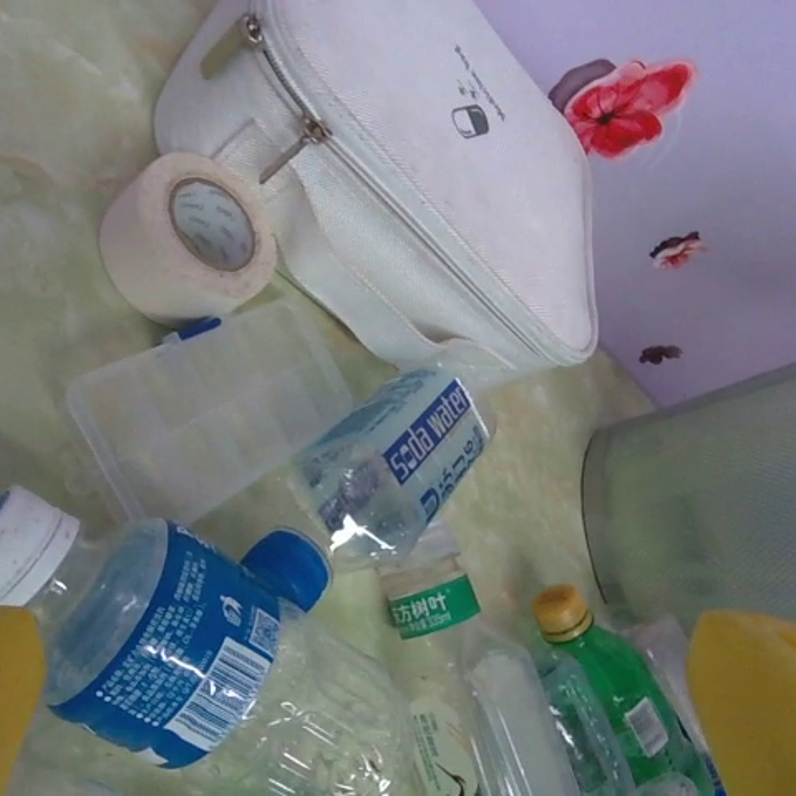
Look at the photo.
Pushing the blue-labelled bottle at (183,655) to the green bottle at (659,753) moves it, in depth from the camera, farther
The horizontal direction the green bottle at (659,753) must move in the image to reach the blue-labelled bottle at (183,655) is left.
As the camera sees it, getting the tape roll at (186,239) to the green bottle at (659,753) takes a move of 24 cm to the right, 27 cm down and 11 cm forward.
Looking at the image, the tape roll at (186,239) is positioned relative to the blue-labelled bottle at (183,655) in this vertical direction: up.
